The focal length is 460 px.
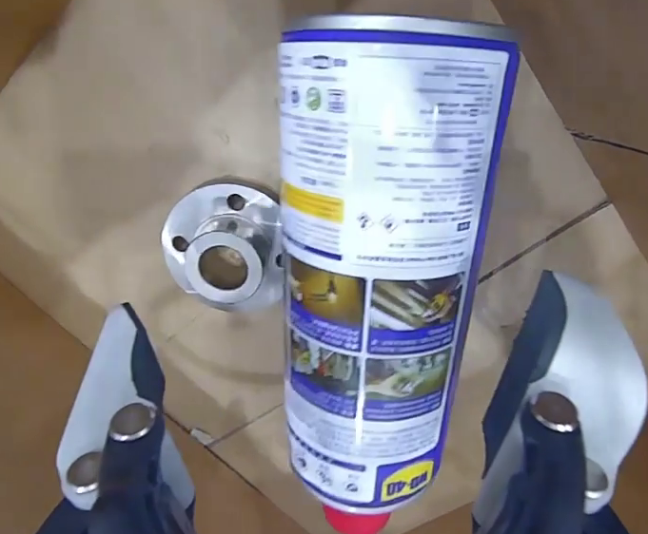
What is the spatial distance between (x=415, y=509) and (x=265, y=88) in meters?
0.230

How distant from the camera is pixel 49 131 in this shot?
184 mm

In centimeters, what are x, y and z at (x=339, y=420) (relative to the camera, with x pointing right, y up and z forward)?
(0.4, -5.1, 14.5)

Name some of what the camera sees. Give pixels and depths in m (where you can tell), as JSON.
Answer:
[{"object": "spray can", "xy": [387, 262], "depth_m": 0.121}, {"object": "metal ring", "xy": [221, 246]}]

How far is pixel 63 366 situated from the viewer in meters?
0.209

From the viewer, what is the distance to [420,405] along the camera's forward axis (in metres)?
0.142

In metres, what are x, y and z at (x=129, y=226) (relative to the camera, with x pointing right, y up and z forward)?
(-0.083, 0.014, 0.197)

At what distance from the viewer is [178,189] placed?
0.624ft

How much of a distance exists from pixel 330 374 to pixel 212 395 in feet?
0.364

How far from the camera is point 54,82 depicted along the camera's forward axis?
0.177 meters

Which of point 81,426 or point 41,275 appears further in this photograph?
point 41,275

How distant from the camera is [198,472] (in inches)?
9.22

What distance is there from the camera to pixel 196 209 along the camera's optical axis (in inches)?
7.49

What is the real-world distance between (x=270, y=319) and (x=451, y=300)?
102mm

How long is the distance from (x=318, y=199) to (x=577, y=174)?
0.376ft

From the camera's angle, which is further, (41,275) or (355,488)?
(41,275)

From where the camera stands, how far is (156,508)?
0.072 metres

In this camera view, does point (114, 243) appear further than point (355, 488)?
Yes
